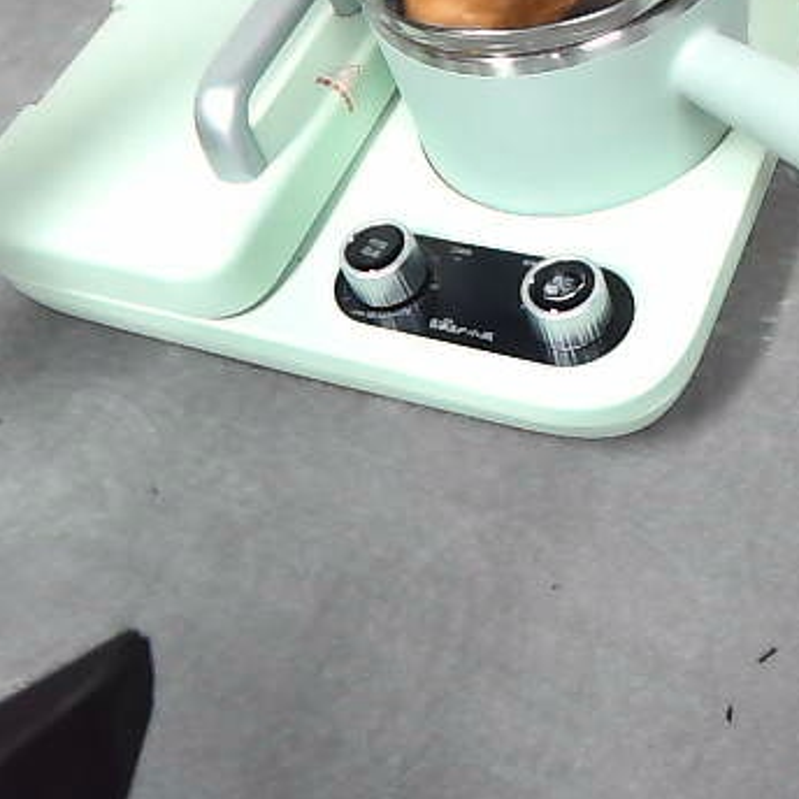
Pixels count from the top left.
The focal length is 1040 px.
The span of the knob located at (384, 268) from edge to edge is 0.033 meters.
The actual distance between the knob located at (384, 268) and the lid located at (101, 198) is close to 0.143 meters.
